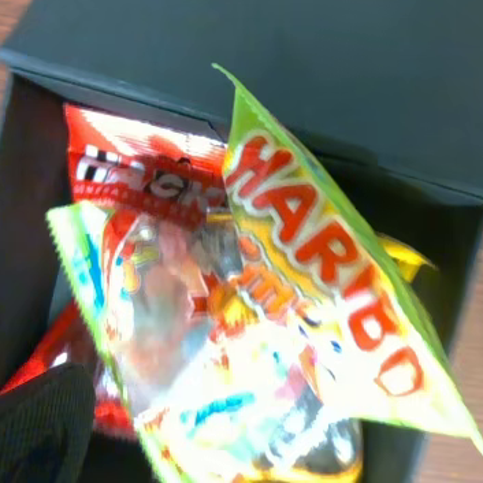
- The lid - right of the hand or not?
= Yes
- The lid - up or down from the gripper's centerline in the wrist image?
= up
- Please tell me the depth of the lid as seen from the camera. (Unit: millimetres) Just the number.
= 183
